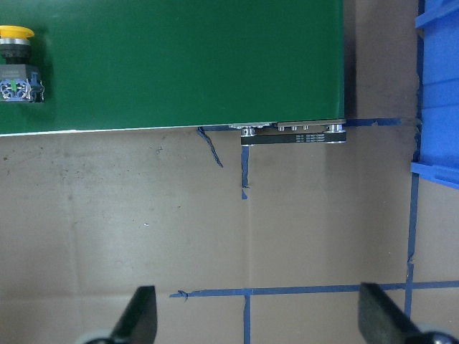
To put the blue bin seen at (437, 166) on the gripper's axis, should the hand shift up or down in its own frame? up
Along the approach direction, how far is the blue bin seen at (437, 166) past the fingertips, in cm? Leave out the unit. 24.0
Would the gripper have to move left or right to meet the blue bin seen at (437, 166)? right
